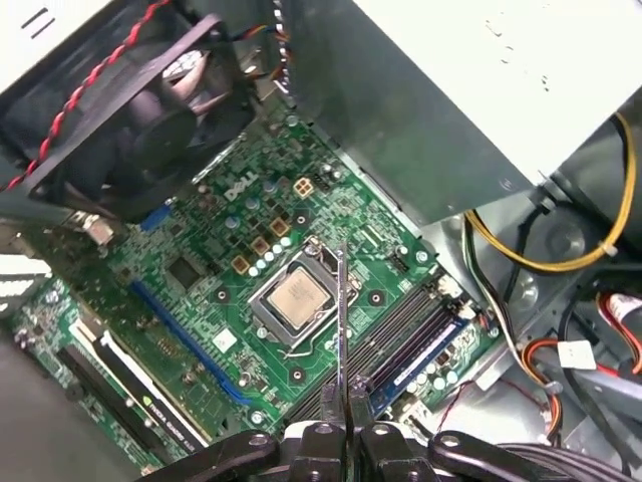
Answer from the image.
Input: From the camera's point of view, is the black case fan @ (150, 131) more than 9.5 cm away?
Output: Yes.
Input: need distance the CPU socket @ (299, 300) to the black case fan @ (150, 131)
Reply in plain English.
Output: 14.4 cm or so.
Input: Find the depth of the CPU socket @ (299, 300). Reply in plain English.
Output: Roughly 26.7 cm from the viewpoint.
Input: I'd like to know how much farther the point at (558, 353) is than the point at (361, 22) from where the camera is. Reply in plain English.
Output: I'd say 8.9 cm.
